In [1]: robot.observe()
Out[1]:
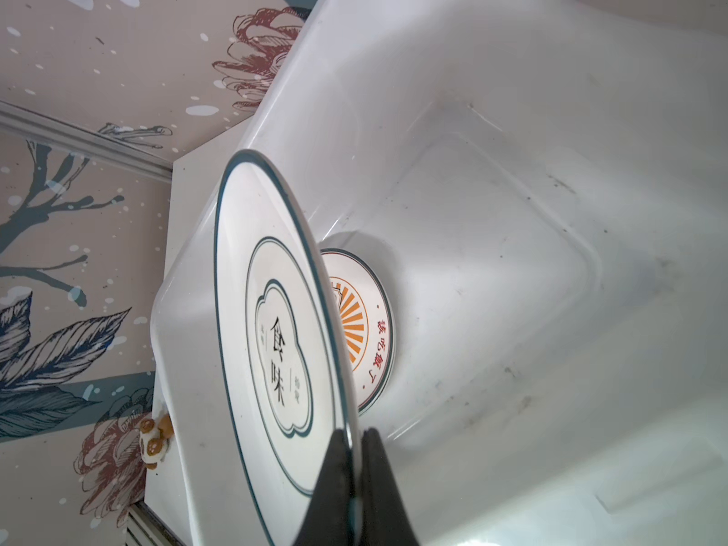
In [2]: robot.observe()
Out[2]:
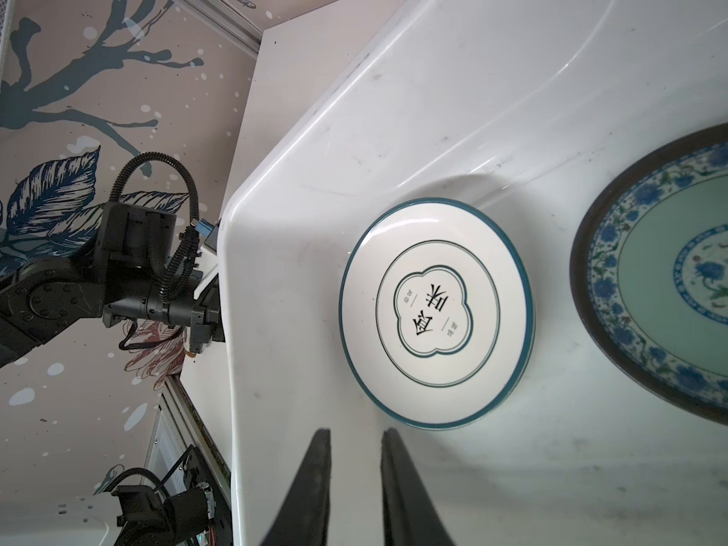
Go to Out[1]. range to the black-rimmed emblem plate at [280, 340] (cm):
15.1
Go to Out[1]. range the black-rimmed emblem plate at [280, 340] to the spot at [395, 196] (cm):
23.1
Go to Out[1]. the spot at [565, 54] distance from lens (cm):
14.1
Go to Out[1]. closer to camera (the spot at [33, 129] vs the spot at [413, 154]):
spot at [413, 154]
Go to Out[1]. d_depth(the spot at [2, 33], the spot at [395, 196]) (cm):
5.5
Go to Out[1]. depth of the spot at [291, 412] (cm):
15.0
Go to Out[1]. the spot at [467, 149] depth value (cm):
29.7
